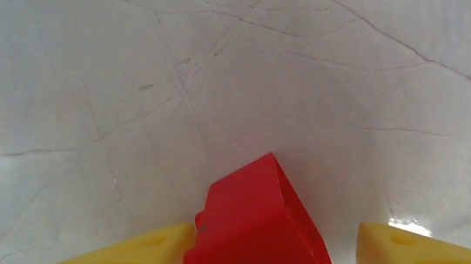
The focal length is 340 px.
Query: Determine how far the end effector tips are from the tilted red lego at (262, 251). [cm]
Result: It measures 3.1 centimetres.
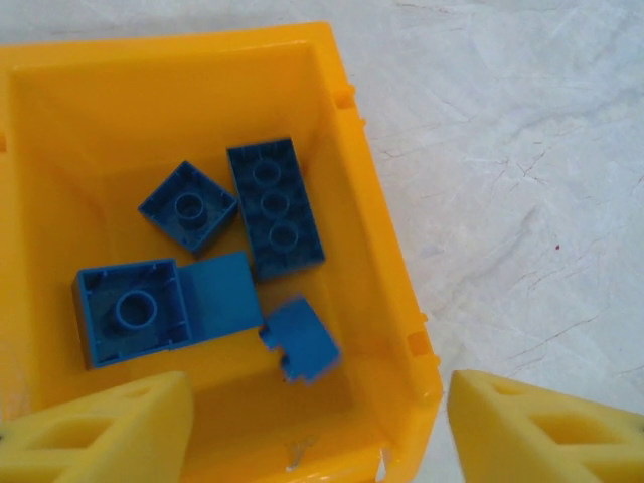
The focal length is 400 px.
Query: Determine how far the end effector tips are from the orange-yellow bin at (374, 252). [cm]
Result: It measures 5.4 centimetres.
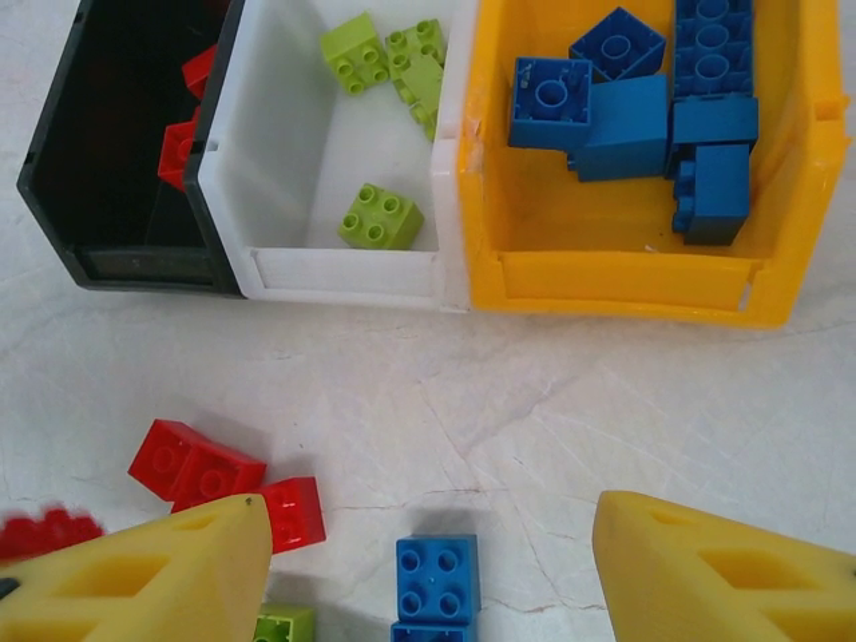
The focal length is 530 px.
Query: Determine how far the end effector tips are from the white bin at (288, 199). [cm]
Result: It measures 22.7 centimetres.
